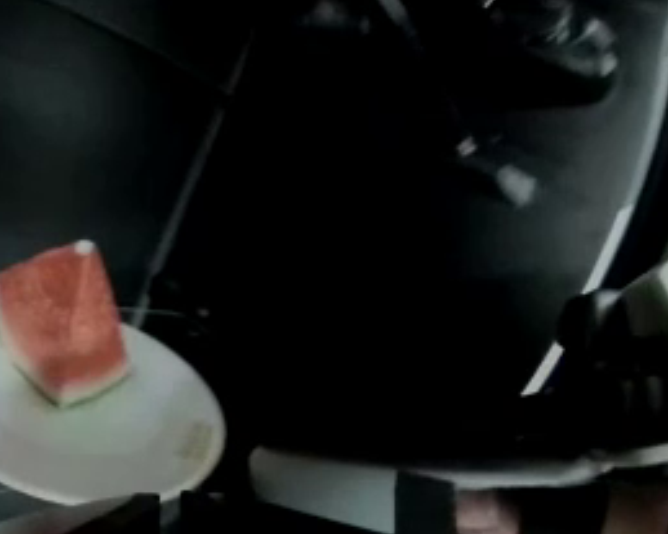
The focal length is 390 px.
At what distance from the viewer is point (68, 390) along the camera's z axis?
12.8cm

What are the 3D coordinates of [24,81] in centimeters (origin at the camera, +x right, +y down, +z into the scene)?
(-19.0, -13.2, 18.9)

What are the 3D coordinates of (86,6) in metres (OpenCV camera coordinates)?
(-0.152, -0.189, 0.207)

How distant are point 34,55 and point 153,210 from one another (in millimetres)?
166

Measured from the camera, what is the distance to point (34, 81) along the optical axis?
0.195 m

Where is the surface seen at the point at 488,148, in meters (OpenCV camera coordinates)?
(0.095, -0.070, 0.245)

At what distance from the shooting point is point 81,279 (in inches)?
5.57

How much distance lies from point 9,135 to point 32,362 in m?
0.172

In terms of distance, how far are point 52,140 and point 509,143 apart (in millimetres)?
298

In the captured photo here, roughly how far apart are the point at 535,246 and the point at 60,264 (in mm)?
253

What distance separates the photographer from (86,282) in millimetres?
142

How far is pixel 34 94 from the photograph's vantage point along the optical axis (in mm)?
199

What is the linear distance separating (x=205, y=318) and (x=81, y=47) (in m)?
0.249

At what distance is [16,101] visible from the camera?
18.9 centimetres

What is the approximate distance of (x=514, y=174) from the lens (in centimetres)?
24.0

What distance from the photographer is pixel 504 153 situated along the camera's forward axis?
0.242 meters

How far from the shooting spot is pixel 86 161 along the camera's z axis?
0.821 feet

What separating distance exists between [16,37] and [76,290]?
0.616 feet
